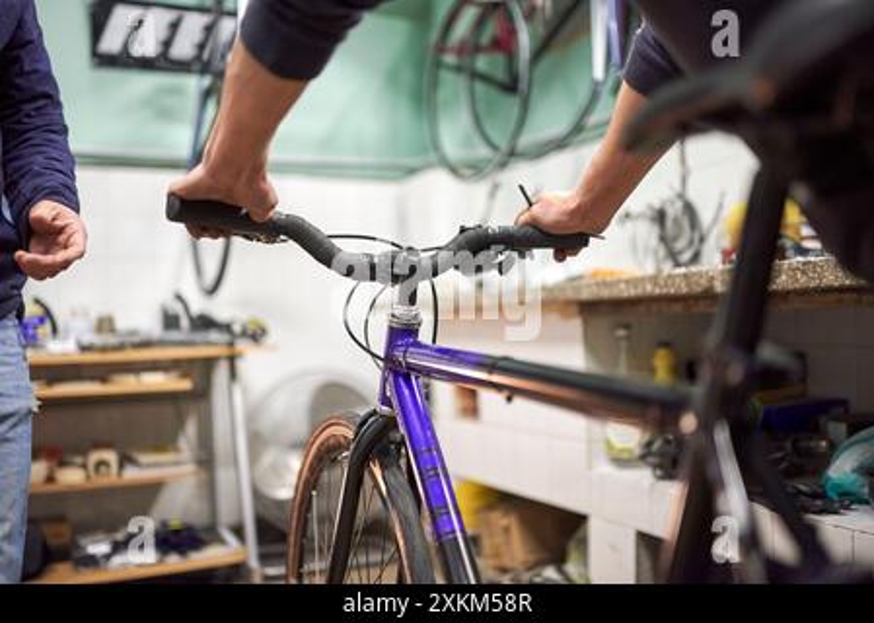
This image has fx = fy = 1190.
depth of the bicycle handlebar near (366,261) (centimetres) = 137
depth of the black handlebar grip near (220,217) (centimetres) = 129
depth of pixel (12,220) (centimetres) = 144
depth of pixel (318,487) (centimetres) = 165
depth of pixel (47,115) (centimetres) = 146
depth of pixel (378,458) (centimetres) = 144
